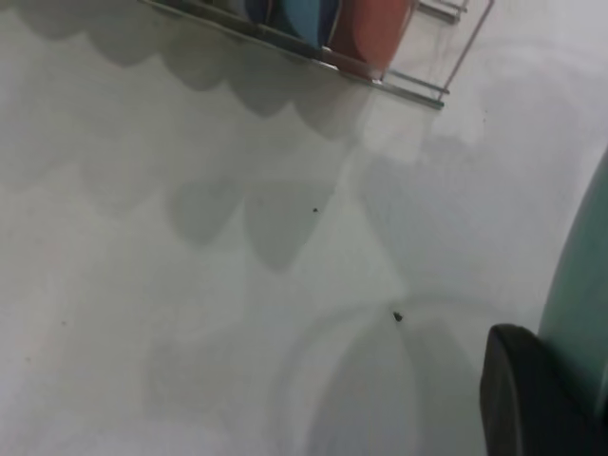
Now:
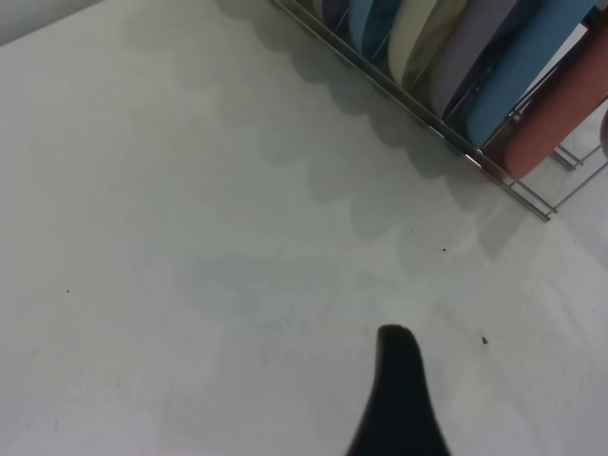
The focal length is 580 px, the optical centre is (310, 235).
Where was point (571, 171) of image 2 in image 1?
[455, 24]
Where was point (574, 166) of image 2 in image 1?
[456, 17]
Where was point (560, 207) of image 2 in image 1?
[451, 83]
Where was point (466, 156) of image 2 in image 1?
[314, 61]
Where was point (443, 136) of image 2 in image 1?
[273, 45]
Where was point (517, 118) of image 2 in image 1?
out of view
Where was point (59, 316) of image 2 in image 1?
out of view
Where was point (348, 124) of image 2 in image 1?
[134, 81]
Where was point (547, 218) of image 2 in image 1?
[441, 104]
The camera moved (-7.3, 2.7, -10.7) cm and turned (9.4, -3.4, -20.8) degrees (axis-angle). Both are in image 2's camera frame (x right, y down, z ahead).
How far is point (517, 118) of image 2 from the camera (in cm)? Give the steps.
Same point in image 1: out of view, so can't triangulate
Estimated depth ≈ 40.7 cm
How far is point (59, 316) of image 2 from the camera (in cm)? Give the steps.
Same point in image 1: out of view, so can't triangulate
Estimated depth ≈ 26.3 cm
